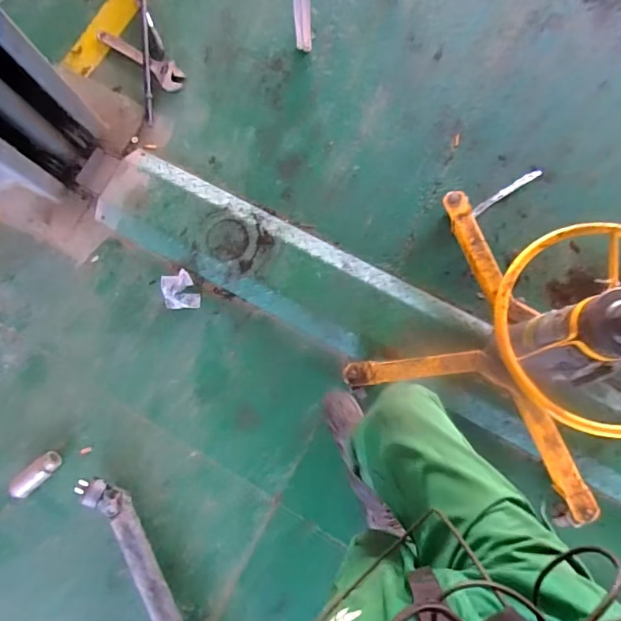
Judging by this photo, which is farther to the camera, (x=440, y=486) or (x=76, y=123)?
(x=76, y=123)

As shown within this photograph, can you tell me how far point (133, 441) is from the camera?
50.52 inches

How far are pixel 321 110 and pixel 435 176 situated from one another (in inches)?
16.12

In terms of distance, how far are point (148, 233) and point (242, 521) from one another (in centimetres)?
85.6

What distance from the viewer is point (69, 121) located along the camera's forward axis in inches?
52.14

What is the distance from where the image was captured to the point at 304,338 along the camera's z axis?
1323 mm

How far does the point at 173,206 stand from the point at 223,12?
26.15 inches

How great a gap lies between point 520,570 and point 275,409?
0.89m

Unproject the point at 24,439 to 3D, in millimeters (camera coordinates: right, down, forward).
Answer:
(-836, 375, 1337)

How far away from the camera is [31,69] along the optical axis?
3.778ft

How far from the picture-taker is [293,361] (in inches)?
52.14

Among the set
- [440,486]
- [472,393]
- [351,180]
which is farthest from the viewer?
[351,180]

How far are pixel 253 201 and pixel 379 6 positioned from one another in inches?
29.42

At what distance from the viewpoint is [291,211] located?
54.48 inches

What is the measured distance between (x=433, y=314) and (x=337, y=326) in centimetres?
27.2

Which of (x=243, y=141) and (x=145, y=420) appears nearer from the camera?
(x=145, y=420)

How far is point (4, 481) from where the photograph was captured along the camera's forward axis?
131.8cm

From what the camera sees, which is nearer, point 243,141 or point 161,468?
point 161,468

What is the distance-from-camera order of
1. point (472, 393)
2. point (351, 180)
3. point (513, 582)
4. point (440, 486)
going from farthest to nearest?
1. point (351, 180)
2. point (472, 393)
3. point (440, 486)
4. point (513, 582)

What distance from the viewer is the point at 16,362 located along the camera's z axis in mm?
1306

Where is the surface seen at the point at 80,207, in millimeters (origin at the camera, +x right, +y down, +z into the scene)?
(-705, -315, 1403)

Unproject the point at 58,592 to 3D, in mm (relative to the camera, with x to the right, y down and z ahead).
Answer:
(-680, 761, 1241)

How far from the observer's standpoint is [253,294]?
133.2 centimetres
